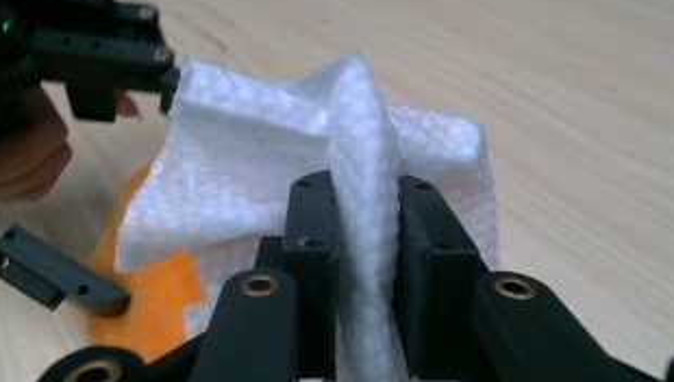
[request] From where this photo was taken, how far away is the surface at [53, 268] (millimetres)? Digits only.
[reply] 141
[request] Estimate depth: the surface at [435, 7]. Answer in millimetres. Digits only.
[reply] 381
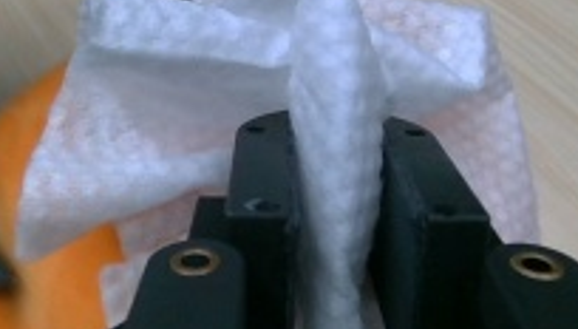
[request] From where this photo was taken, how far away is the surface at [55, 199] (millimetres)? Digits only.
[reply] 100
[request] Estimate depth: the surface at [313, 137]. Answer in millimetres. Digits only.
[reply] 90
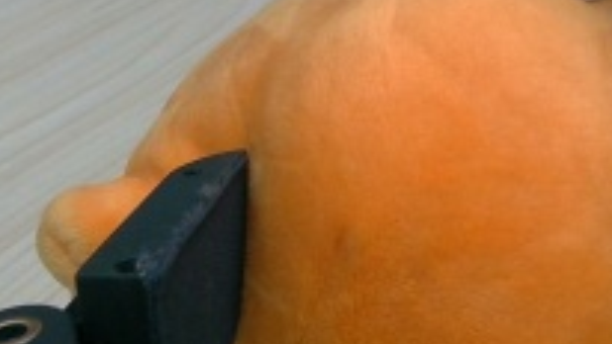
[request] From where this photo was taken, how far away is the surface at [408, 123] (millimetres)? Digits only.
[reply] 76
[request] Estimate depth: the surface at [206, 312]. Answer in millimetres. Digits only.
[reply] 76
